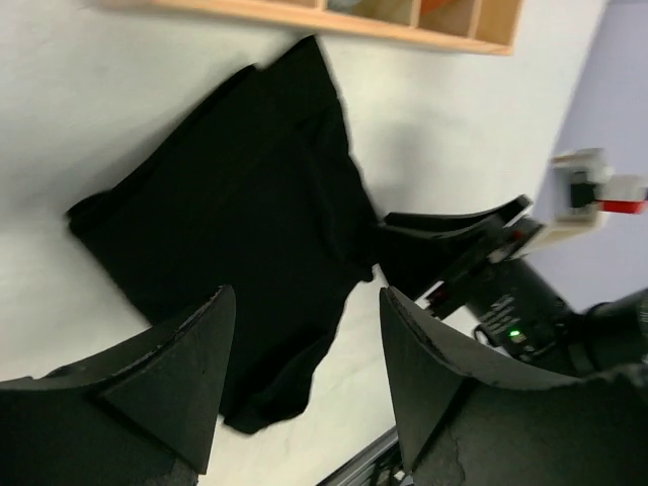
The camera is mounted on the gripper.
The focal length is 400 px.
> With respect to the gripper, is the black cloth at (250, 201) located on the left or on the right?
left
> How much more must the gripper move forward for its fingers to be level with the black cloth at (250, 201)? Report lengths in cm. Roughly is fine.
9 cm
